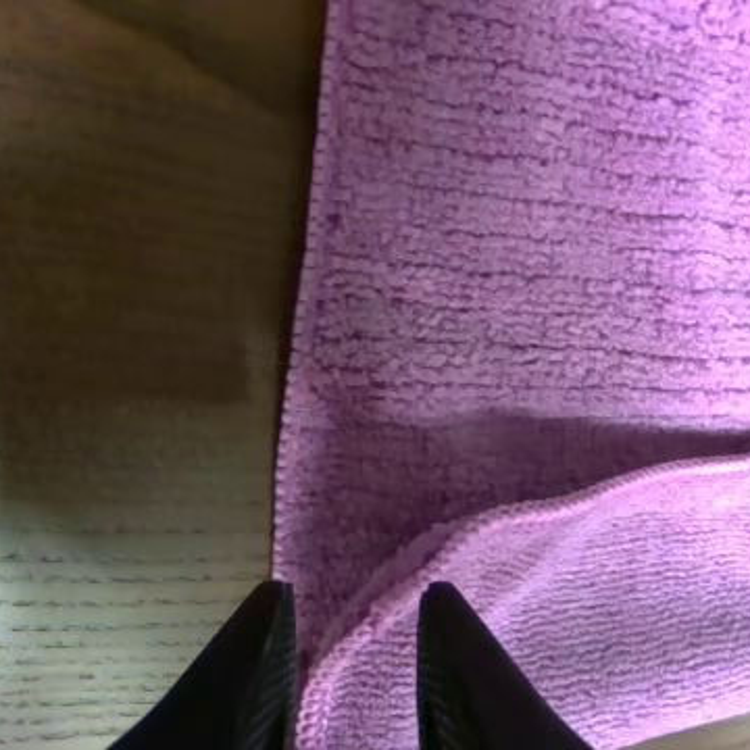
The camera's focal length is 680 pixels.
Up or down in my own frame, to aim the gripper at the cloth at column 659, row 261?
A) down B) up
B)
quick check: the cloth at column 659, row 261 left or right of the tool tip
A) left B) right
B)
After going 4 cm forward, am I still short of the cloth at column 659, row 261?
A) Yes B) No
A)
